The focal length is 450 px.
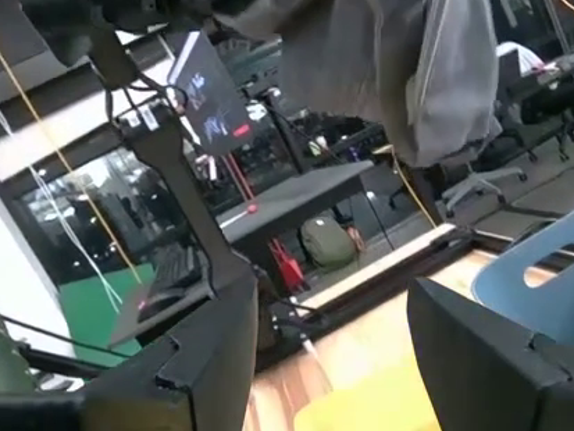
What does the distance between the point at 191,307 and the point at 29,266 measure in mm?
2796

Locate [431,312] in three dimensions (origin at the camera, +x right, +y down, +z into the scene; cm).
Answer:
(2.9, 1.9, 9.0)

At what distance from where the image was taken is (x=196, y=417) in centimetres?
6.1

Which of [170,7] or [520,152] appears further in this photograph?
[520,152]

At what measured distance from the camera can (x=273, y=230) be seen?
3.573ft

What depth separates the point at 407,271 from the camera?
0.732 meters

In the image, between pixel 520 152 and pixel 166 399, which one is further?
pixel 520 152

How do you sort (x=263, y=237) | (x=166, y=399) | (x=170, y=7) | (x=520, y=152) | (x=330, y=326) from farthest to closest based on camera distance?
(x=520, y=152), (x=263, y=237), (x=330, y=326), (x=170, y=7), (x=166, y=399)

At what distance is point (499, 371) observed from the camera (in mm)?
67

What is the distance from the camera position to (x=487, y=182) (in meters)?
3.639

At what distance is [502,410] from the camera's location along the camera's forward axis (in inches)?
2.63

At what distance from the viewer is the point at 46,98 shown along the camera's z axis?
322.1cm

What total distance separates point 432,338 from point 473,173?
4.099 metres

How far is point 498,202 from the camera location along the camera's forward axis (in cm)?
345.0

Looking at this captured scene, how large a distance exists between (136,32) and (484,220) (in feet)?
10.846

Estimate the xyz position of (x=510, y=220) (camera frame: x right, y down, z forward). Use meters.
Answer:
(1.529, 0.033, 3.032)

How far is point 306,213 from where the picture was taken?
1126mm

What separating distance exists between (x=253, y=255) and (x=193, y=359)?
1.004 meters

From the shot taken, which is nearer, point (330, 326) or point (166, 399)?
point (166, 399)

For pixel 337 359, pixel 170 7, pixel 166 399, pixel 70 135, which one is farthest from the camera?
pixel 70 135

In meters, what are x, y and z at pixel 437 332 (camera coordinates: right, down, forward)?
(0.029, 0.023, 0.087)

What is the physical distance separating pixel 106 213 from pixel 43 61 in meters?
1.144

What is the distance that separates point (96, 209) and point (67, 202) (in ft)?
0.700
